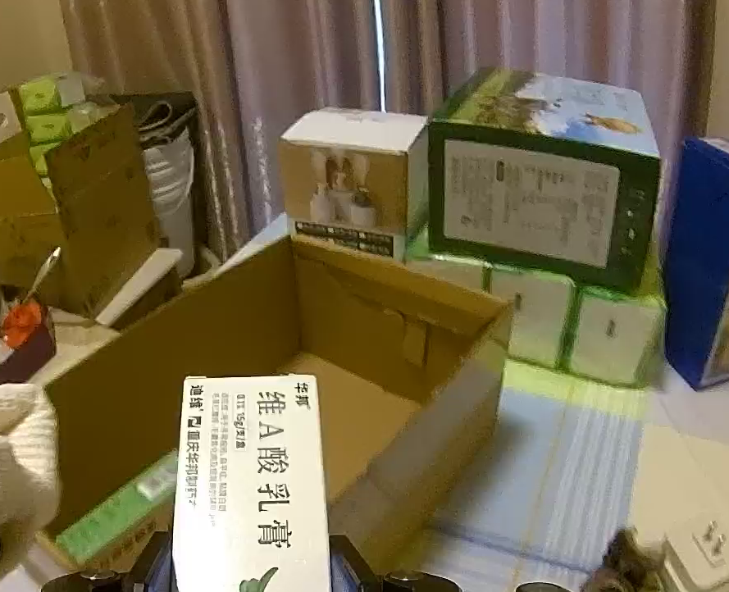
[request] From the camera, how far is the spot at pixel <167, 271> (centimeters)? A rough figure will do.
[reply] 148cm
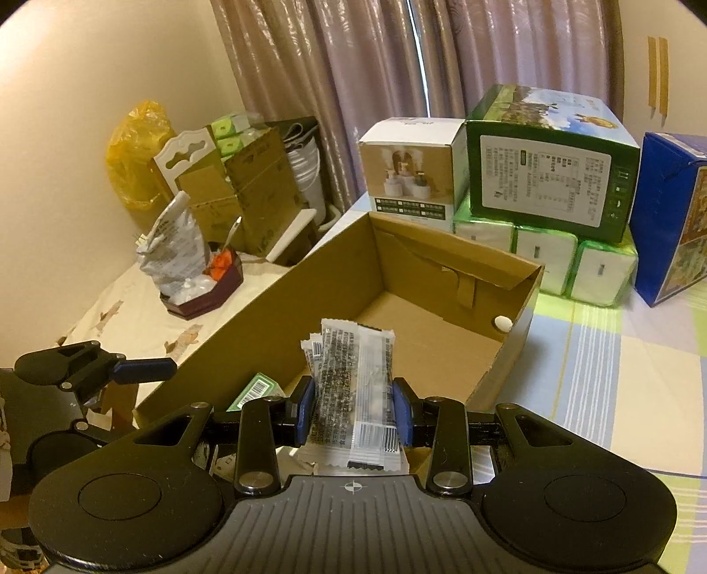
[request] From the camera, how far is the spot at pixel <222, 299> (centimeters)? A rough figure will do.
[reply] 98cm
